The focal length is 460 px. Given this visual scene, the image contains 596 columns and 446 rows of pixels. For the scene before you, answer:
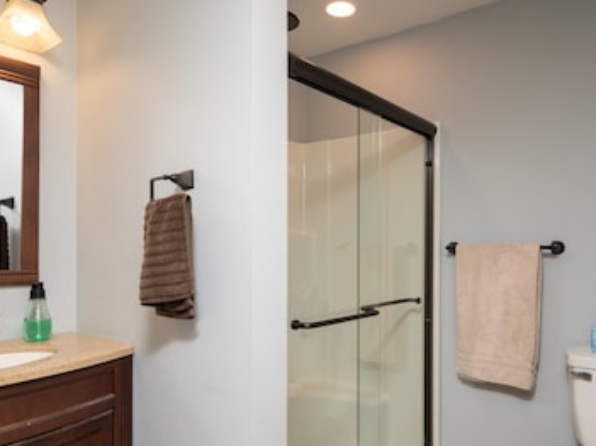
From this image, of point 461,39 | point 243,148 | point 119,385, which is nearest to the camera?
point 243,148

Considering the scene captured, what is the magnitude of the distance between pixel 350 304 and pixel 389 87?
127cm

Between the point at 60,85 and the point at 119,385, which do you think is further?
the point at 60,85

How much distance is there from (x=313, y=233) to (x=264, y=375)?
70 centimetres

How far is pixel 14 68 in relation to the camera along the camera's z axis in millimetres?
1805

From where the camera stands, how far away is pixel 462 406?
87.0 inches

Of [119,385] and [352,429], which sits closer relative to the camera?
[119,385]

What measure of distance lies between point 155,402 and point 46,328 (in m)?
0.54

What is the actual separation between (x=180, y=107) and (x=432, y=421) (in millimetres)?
1890

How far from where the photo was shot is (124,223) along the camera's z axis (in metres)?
1.69

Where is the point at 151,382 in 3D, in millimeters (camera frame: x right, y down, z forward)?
(-484, 537, 1530)

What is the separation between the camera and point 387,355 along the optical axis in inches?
84.3

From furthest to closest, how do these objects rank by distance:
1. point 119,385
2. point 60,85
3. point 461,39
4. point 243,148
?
point 461,39 → point 60,85 → point 119,385 → point 243,148

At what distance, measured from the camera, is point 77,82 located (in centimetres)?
198

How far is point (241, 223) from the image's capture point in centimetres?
129

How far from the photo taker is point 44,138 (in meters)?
1.89

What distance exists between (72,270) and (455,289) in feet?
5.75

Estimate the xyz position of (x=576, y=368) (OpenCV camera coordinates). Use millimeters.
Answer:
(1104, 578, 1719)

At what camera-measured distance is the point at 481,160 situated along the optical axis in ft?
7.31

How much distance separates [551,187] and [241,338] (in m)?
1.57

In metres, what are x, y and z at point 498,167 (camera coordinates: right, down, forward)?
(0.96, -0.26, 2.17)

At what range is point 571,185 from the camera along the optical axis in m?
1.98

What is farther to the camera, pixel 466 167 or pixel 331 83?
pixel 466 167
